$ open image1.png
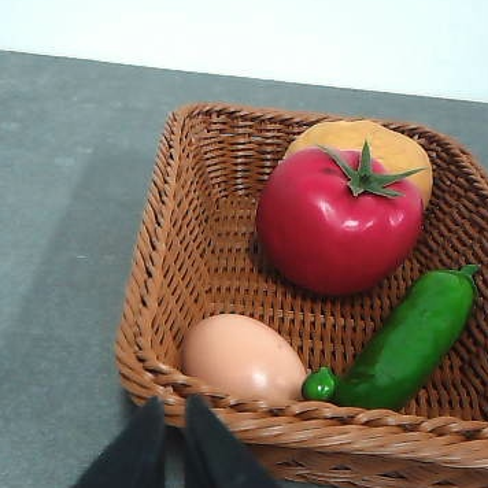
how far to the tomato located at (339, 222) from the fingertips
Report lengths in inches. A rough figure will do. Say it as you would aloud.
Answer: eight inches
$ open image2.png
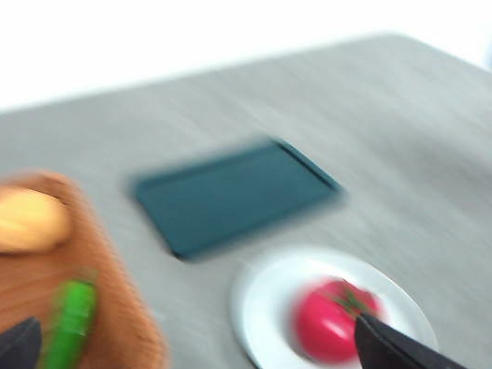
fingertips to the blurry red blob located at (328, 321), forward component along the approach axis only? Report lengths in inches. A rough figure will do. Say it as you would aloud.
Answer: eight inches
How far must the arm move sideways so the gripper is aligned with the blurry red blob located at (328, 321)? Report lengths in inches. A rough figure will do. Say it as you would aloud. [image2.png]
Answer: four inches to the right
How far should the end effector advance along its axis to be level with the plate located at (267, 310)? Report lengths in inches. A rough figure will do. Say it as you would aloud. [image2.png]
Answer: eleven inches
